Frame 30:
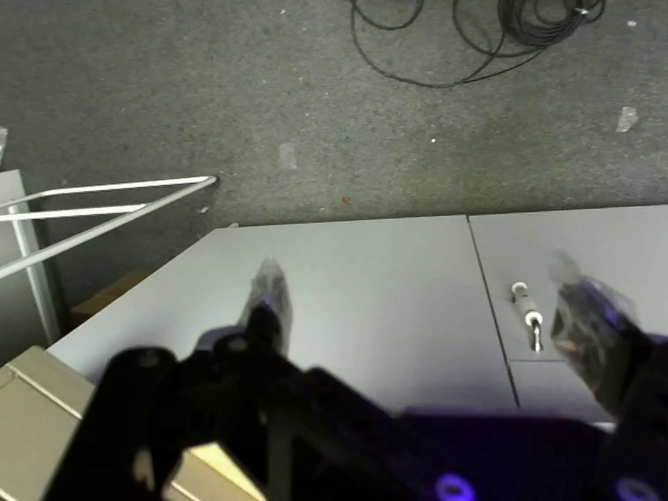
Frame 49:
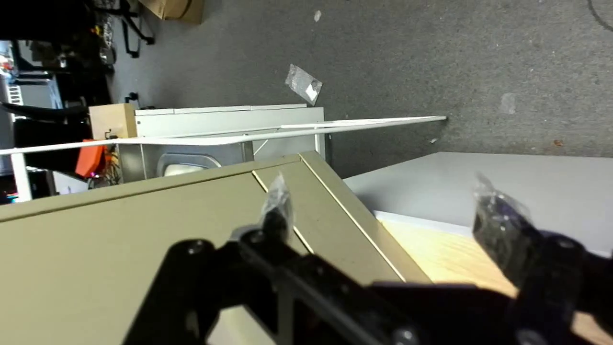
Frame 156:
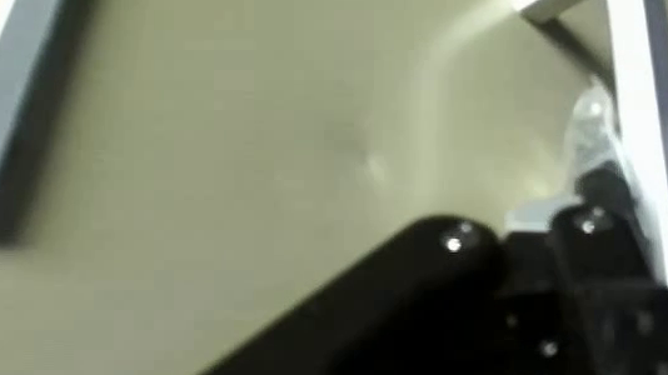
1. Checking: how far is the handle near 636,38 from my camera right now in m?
0.16 meters
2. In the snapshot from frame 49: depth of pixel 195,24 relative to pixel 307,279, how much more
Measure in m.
2.40 meters
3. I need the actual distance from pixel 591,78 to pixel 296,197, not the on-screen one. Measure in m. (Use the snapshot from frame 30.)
0.78 meters
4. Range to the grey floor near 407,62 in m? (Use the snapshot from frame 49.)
1.41 meters
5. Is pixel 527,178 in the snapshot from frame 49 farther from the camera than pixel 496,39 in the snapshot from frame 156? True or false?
True
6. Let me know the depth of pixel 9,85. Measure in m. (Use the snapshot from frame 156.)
0.13 meters
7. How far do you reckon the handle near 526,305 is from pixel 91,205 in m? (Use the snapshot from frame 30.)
1.28 meters
